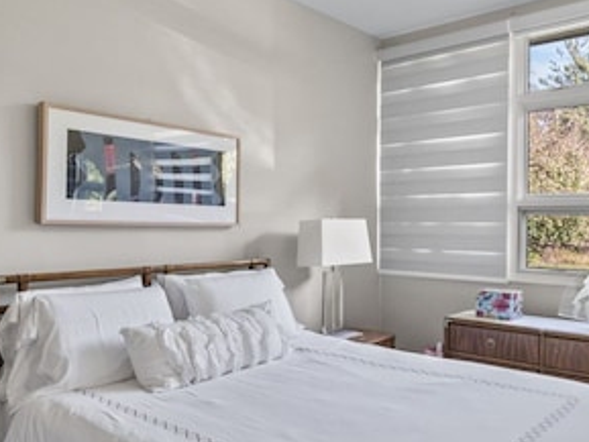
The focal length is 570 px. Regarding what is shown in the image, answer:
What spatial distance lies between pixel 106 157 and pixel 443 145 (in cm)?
226

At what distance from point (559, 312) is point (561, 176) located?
86cm

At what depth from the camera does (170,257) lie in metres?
2.99

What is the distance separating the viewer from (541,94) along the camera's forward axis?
351 centimetres

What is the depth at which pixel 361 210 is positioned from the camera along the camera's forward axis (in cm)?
415

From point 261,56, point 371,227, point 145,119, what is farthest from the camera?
point 371,227

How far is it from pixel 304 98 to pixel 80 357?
2.20 m

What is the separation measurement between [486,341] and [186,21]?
240 cm

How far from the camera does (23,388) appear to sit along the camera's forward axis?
213 centimetres

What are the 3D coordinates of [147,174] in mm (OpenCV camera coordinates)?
(-697, -224, 2855)

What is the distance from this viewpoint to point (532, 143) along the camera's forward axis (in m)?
3.59

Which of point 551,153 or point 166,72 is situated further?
point 551,153

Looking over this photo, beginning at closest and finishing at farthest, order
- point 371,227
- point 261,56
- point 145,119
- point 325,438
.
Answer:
point 325,438, point 145,119, point 261,56, point 371,227

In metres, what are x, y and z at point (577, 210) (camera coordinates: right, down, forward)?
(1.75, -0.06, 3.37)

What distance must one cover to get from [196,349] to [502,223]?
2.27 meters

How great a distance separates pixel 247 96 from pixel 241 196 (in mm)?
582

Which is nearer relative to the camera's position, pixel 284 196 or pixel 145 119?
pixel 145 119

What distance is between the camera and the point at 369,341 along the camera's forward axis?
3.42 metres

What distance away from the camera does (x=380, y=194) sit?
4297mm

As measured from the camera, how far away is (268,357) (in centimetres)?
247

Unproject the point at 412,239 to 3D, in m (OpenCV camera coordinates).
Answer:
(0.87, 0.14, 4.07)

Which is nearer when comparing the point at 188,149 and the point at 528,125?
the point at 188,149

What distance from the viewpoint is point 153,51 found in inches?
115
